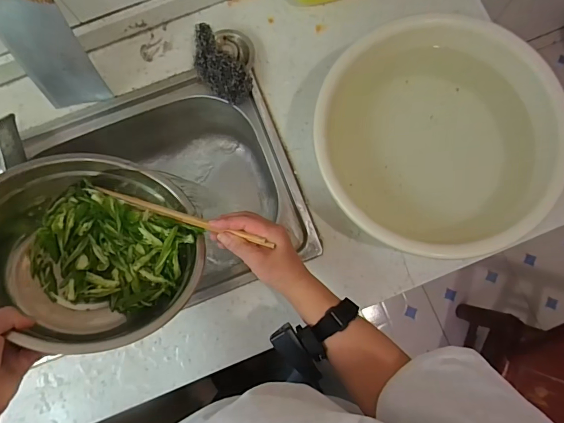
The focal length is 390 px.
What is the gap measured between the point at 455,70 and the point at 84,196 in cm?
54.7

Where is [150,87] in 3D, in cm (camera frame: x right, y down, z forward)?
(-20.7, -19.5, 63.0)

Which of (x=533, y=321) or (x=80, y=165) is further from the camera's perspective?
(x=533, y=321)

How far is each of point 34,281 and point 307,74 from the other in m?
0.474

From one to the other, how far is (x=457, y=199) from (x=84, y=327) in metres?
0.505

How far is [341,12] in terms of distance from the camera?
0.642m

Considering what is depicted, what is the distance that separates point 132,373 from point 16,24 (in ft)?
1.600

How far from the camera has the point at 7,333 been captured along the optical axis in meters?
0.370

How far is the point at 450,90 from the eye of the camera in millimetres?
587

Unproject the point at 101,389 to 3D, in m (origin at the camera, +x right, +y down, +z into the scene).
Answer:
(-0.252, 0.249, 0.554)

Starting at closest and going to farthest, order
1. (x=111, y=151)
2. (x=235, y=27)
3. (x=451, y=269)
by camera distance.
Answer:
(x=451, y=269) < (x=235, y=27) < (x=111, y=151)

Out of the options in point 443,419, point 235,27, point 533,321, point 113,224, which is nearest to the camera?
point 443,419

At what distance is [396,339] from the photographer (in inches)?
51.80

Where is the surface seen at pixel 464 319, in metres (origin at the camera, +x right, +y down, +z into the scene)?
(0.581, 0.343, 1.223)

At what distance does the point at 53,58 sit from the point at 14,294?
0.331m

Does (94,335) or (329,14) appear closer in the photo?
(94,335)

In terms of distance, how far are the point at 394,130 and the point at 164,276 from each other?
0.387m

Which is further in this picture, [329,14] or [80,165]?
[329,14]

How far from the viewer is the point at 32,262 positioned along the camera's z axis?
0.479 metres

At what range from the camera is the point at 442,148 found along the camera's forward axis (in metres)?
0.573

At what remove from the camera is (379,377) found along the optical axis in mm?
405

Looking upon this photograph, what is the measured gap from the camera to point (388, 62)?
1.924 ft

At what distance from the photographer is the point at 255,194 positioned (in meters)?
0.768
